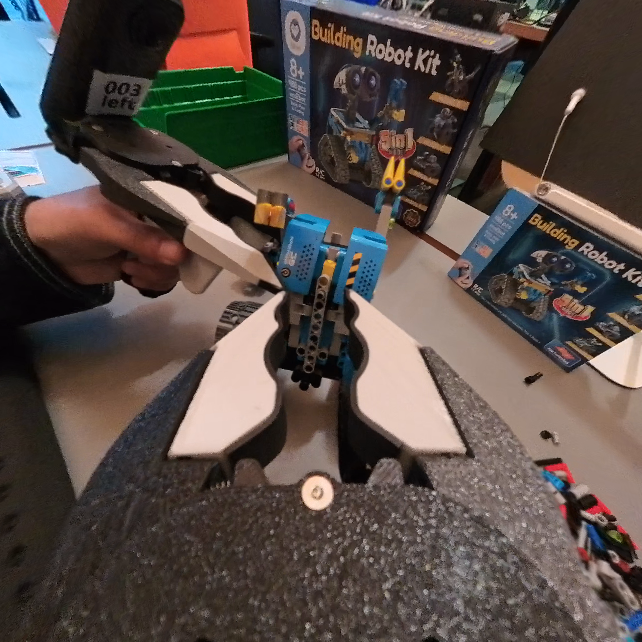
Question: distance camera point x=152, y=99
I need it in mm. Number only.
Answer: 524

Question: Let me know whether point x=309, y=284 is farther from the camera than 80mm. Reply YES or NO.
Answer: YES

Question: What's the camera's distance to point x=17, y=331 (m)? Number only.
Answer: 0.273

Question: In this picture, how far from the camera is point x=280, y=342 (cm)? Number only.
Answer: 10.3

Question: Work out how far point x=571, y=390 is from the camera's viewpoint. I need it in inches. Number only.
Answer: 11.7

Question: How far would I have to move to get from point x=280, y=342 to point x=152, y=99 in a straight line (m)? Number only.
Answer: 0.685

